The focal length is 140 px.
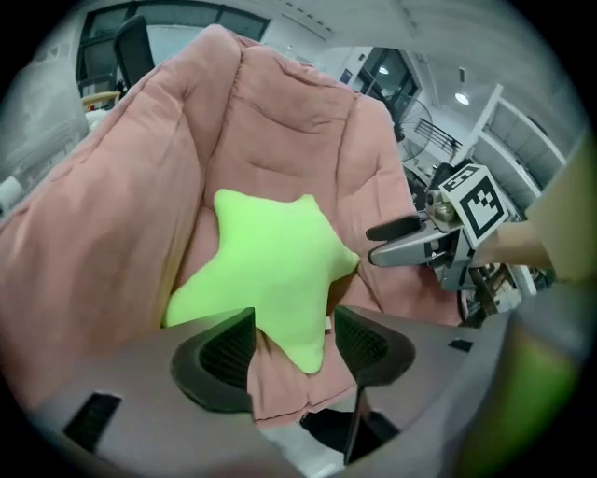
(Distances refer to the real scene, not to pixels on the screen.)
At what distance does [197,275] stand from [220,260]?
0.037 m

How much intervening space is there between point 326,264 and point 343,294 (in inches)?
4.09

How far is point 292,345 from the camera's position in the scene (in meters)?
0.168

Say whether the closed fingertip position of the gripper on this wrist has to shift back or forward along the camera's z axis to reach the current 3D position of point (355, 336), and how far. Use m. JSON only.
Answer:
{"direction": "back", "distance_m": 0.047}

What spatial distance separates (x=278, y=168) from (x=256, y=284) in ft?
1.052

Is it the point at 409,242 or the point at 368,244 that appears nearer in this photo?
the point at 409,242

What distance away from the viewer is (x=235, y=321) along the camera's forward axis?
0.218 feet

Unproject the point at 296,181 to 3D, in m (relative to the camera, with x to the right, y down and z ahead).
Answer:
(0.006, -0.168, 0.386)

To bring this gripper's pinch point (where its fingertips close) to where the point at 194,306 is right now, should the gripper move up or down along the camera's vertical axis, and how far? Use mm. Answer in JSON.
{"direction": "down", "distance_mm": 28}

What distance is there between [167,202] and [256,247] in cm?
12.5

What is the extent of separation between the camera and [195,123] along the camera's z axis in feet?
0.610

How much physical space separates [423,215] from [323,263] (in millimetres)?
178

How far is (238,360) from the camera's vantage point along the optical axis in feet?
0.206

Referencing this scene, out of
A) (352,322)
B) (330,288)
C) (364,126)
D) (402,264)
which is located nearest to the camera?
(352,322)

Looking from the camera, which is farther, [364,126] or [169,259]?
[364,126]

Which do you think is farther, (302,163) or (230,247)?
(302,163)

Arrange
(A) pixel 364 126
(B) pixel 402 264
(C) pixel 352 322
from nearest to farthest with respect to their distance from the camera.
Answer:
(C) pixel 352 322
(B) pixel 402 264
(A) pixel 364 126

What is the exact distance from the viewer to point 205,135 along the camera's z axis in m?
0.218

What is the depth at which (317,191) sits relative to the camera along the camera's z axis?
0.391m

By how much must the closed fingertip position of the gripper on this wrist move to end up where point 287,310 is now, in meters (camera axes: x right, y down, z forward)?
(-0.017, 0.042, 0.068)

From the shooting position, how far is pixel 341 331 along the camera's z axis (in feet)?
0.253

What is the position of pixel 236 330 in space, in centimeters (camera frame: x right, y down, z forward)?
(-3.1, 4.9, 6.4)

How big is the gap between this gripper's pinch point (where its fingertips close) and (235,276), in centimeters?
10.0

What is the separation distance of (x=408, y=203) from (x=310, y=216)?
0.885 feet

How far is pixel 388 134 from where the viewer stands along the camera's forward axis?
325 millimetres

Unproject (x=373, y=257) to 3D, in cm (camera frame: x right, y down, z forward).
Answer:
(10.5, 2.3, 17.1)

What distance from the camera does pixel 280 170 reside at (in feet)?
1.211
